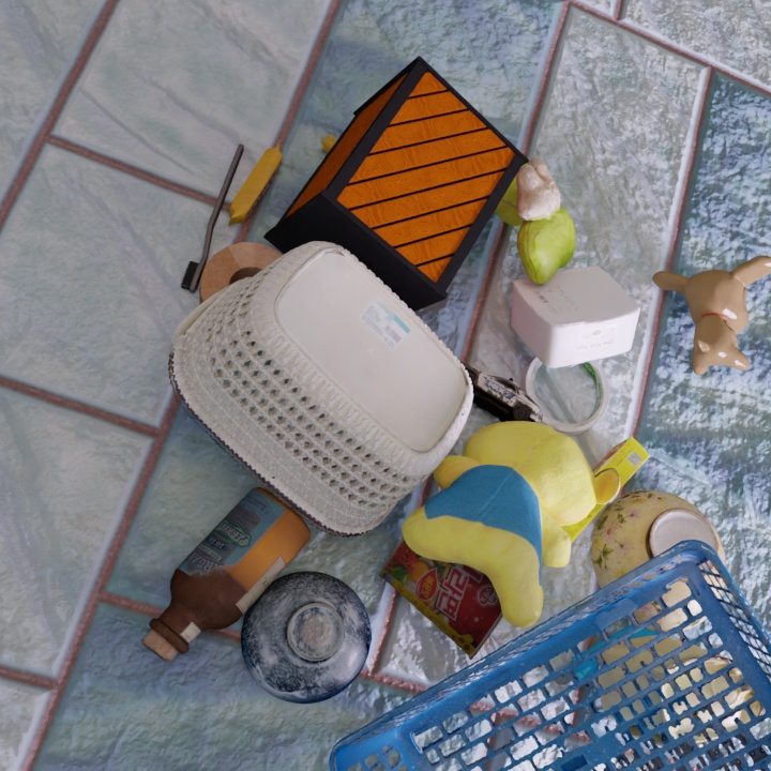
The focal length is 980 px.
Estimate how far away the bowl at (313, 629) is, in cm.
84.5
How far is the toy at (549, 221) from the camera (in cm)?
97.4
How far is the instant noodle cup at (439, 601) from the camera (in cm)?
88.3
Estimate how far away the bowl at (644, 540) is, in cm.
96.2
